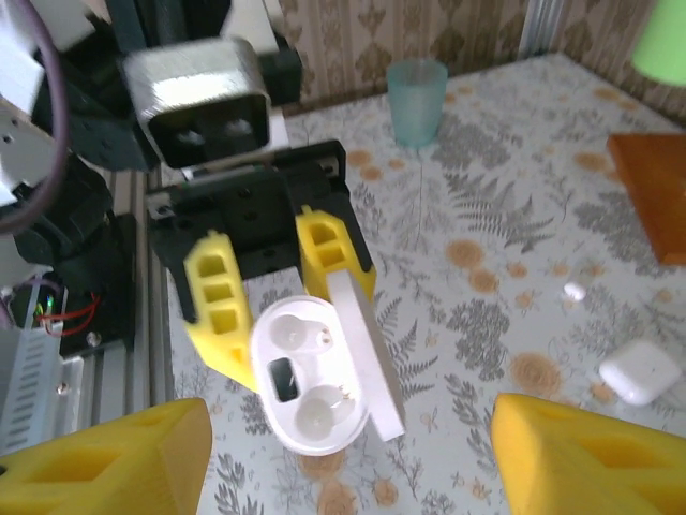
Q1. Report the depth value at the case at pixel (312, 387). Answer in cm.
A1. 15.3 cm

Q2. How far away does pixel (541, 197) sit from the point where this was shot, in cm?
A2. 50.6 cm

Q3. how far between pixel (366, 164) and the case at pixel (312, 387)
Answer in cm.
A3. 46.0 cm

